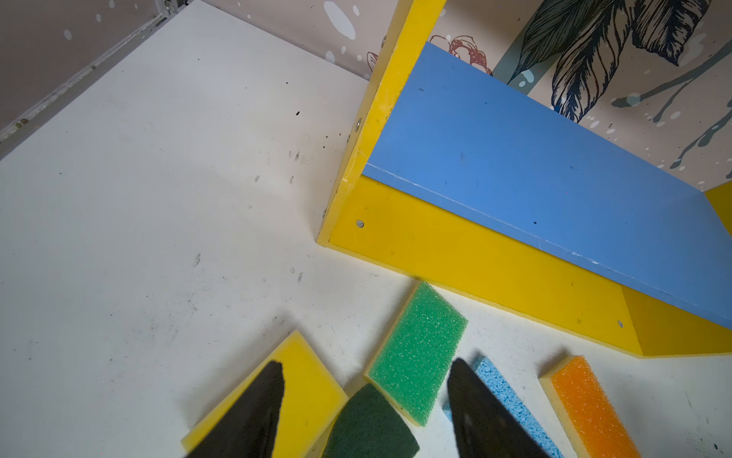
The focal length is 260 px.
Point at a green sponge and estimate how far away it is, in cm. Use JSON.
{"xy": [370, 431], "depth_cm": 21.5}
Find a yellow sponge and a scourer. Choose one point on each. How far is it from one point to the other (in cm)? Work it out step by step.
Yellow sponge: at (313, 401), depth ≈ 20.5 cm
Scourer: at (410, 365), depth ≈ 25.3 cm
Difference across the image ≈ 8.6 cm
Depth difference = 25.3 − 20.5 = 4.8 cm
Total distance = √(difference across the image² + depth difference²) = √(8.6² + 4.8²) = 9.8 cm
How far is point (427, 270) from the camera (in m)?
0.32
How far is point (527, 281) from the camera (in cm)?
36.5
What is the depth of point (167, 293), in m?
0.23
